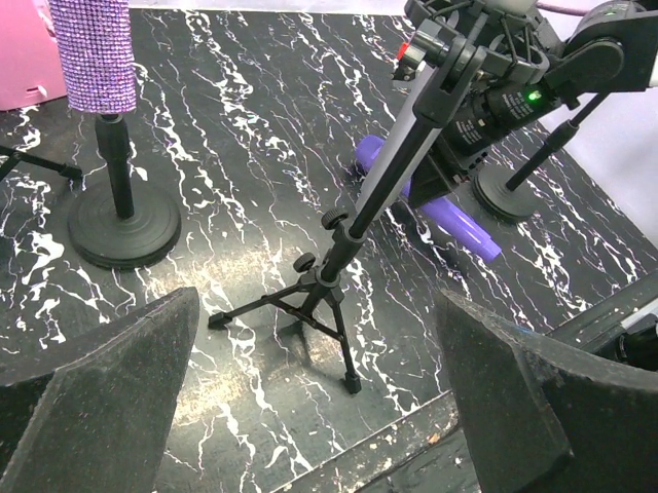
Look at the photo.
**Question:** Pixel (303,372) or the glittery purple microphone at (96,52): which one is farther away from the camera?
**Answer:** pixel (303,372)

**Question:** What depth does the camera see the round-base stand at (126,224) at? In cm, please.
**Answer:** 41

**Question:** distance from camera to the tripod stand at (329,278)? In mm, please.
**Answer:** 340

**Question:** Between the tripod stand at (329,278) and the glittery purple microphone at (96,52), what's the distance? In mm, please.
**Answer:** 222

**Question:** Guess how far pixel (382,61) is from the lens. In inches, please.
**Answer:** 30

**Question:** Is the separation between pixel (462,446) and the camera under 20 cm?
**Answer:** No

